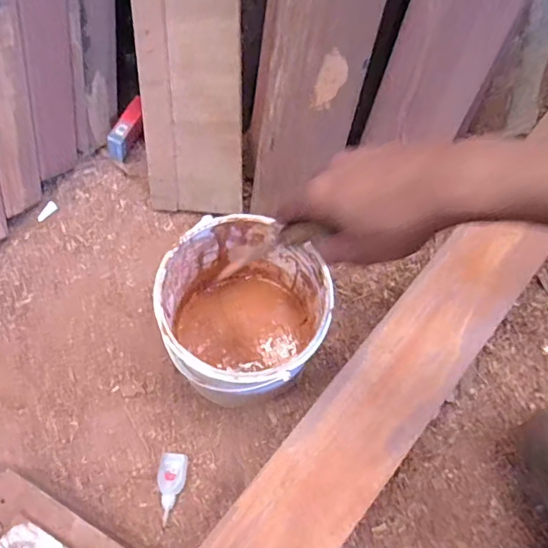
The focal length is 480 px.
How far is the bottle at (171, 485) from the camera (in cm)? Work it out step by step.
Endpoints: (174, 453), (165, 527)
Physical span: about 9.2 cm
Apparent span = sqrt((174 - 165)^2 + (527 - 453)^2) = 75 px
Distance = focal length * physical span / apparent span = 480 * 9.2 / 75 = 58.9 cm
